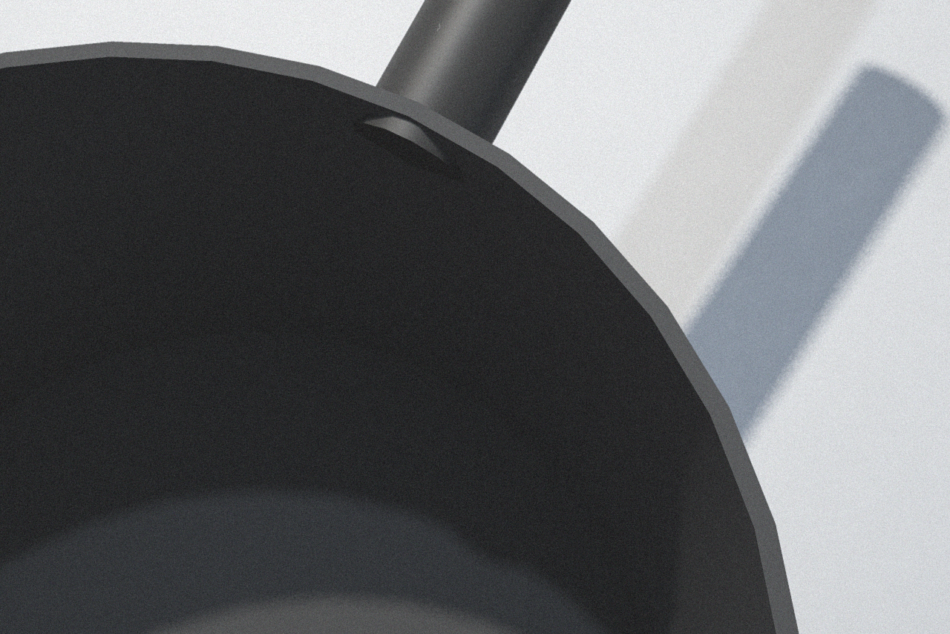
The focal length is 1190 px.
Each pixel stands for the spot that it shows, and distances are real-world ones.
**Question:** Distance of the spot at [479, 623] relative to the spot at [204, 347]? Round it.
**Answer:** 4 in

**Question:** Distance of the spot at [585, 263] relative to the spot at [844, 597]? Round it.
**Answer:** 5 in

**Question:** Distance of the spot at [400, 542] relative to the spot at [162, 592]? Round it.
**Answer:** 2 in

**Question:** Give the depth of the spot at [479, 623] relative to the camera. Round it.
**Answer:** 10 in

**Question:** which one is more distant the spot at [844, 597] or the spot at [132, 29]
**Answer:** the spot at [132, 29]

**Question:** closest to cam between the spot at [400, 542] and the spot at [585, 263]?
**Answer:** the spot at [585, 263]

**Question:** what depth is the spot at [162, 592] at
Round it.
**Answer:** 11 in

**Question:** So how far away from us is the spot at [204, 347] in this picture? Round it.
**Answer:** 12 in

